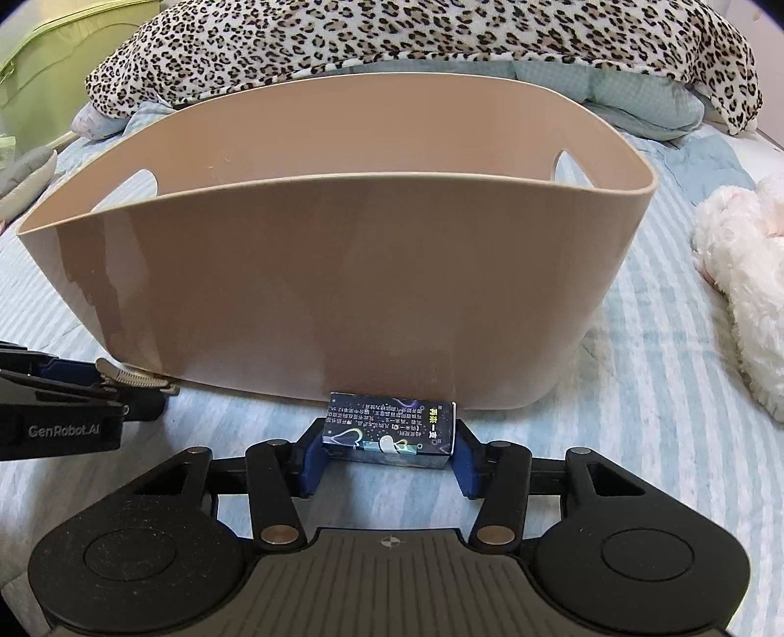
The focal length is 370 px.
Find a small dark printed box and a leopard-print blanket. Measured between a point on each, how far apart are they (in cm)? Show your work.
Small dark printed box: at (363, 428), depth ~ 12.5 cm
Leopard-print blanket: at (295, 43), depth ~ 48.8 cm
Offset across the image ~ 60.8 cm
Depth offset = 48.8 - 12.5 = 36.3 cm
Distance = sqrt(offset across the image**2 + depth offset**2) = sqrt(60.8**2 + 36.3**2) = 70.8 cm
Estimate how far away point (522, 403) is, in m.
0.152
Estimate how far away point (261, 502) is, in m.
0.068
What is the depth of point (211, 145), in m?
0.250
